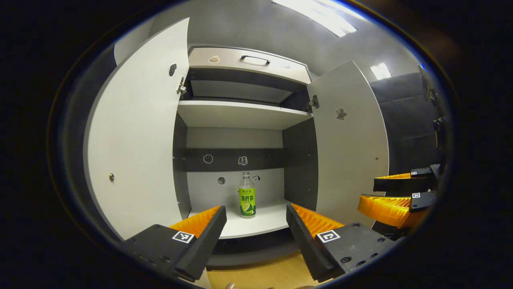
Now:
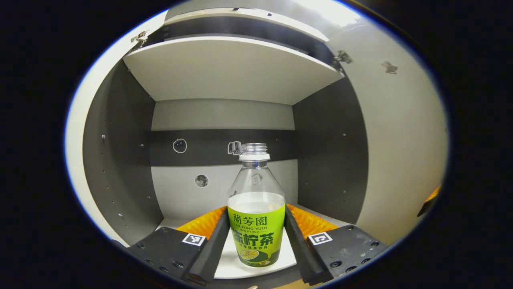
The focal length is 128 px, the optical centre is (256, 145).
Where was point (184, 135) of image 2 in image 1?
[211, 152]
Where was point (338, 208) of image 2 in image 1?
[307, 200]
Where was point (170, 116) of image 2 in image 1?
[199, 138]
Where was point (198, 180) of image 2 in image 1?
[219, 180]
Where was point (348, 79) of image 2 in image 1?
[313, 120]
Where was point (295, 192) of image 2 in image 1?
[282, 190]
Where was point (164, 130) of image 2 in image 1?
[196, 148]
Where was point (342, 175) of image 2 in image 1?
[308, 179]
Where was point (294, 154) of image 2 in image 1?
[281, 165]
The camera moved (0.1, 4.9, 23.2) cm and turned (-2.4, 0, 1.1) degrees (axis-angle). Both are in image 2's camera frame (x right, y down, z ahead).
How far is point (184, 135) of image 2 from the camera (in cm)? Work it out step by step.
Match in image 1: (211, 152)
Lens distortion: too large to triangulate
Depth ≈ 33.3 cm
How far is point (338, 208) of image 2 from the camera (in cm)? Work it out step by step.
Match in image 1: (307, 200)
Lens distortion: too large to triangulate
Depth ≈ 26.0 cm
